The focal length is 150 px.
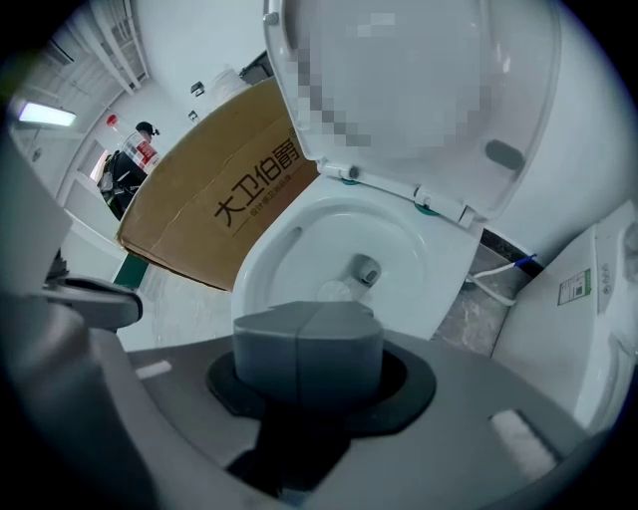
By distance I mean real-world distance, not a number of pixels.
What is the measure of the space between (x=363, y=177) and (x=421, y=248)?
0.17 m

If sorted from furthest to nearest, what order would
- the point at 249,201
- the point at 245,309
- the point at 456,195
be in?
1. the point at 249,201
2. the point at 245,309
3. the point at 456,195

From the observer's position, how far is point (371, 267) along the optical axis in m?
0.47

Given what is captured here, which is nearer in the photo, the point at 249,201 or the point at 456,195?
the point at 456,195

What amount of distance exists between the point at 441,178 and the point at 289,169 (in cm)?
45.6

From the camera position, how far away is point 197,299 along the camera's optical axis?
3.103 feet

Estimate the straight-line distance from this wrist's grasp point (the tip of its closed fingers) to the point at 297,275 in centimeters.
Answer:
27.6

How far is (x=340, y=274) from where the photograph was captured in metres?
0.42

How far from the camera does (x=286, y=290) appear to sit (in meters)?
0.36

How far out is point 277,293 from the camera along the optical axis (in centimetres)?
34.1

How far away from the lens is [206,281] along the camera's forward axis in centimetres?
44.8

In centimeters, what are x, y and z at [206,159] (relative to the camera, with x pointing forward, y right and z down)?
(29.1, -29.2, -23.6)

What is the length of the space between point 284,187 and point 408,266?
1.482ft

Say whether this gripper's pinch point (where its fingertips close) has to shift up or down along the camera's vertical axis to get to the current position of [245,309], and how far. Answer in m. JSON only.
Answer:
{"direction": "down", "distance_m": 0.056}

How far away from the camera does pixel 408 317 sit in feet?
0.55

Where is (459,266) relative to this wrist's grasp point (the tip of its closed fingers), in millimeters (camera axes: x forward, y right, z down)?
(57, 196, -34)

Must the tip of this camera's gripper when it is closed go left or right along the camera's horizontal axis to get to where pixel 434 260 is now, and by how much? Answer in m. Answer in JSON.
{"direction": "right", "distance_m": 0.168}

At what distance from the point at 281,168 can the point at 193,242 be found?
1.177 ft

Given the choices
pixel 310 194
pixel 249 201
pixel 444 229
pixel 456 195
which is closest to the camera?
pixel 456 195

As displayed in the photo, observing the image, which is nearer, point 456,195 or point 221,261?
point 456,195

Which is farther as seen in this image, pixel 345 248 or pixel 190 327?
pixel 190 327

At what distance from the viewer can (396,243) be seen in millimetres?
294

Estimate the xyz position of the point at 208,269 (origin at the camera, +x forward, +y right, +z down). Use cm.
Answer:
(43.6, -38.0, 5.7)

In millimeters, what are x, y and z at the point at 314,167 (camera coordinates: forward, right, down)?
(532, -27, -326)

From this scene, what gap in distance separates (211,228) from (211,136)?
25.4cm

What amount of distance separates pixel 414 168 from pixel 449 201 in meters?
0.07

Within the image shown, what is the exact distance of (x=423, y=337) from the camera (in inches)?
5.75
